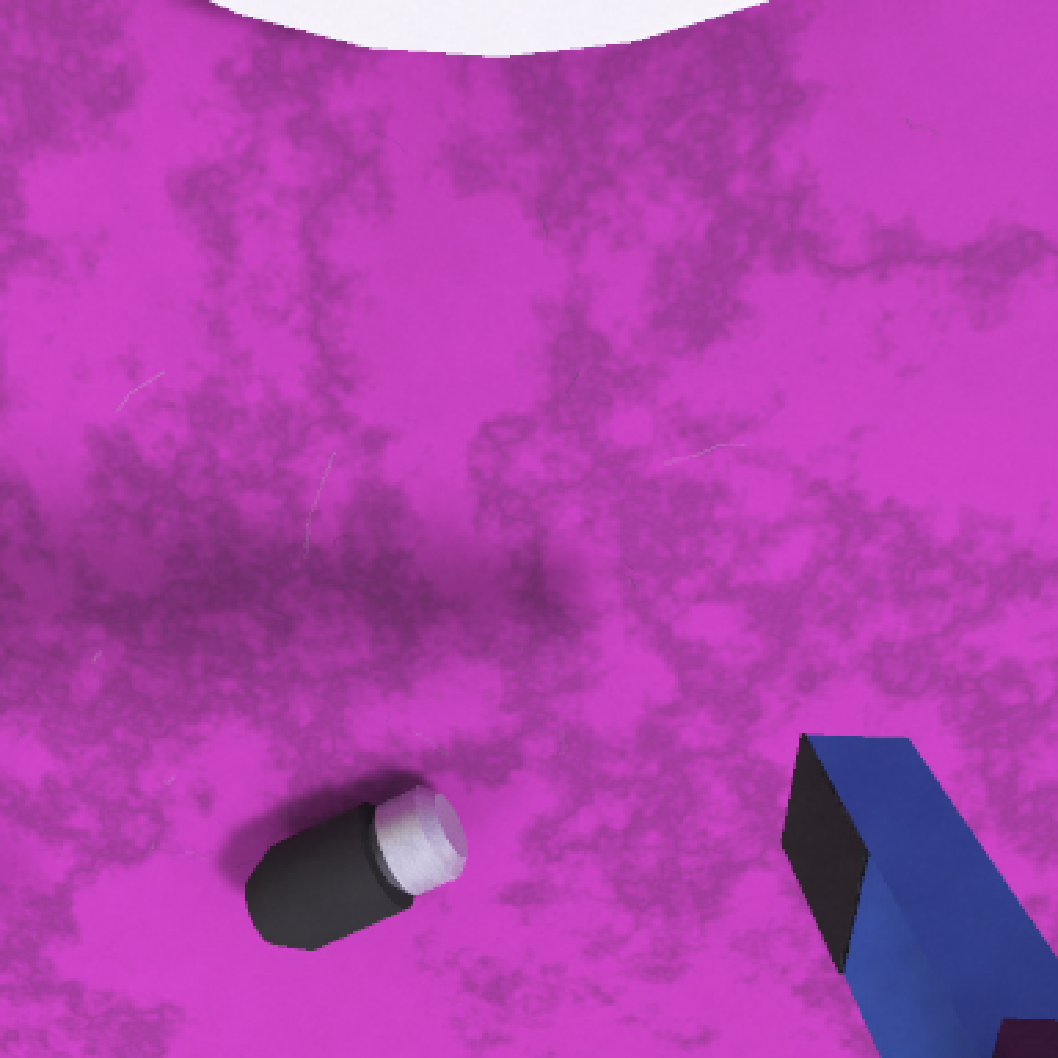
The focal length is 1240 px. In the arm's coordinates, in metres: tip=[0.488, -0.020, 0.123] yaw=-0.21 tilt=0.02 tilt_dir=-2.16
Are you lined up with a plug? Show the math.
Plug: at (354, 869)
Going straight down, the gripper lands at: (399, 570)
Gap right in the picture ≈ -0.006 m
Gap up in the picture ≈ -0.051 m
Picture right, in the arm's axes = (cos(yaw), sin(yaw)) = (cos(-0.21), sin(-0.21)) = (0.978, -0.208)
Picture up, in the arm's axes = (-sin(yaw), cos(yaw)) = (0.208, 0.978)
Move = gap right × picture right + gap up × picture up = -0.006 × (0.978, -0.208) + (-0.051) × (0.208, 0.978) = (-0.016, -0.049) m
New position = tip + move = (0.488, -0.020) + (-0.016, -0.049) = (0.472, -0.069) m
Length of the move = √((-0.016)² + (-0.049)²) = 0.052 m
Lined up (within 0.02 m)? 0.052 ≥ 0.02, so no
